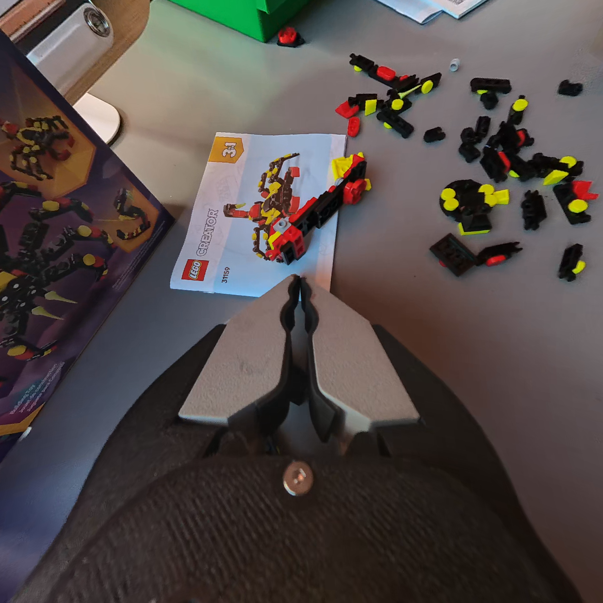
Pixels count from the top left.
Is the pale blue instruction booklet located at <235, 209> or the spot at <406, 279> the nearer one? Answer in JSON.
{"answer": "spot at <406, 279>"}

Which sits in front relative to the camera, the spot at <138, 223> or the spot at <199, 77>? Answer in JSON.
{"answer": "spot at <138, 223>"}

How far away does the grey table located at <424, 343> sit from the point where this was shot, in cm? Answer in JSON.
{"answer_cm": 14.6}

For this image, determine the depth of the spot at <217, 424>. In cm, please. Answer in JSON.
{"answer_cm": 6.3}

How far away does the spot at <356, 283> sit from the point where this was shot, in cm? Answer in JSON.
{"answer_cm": 16.0}

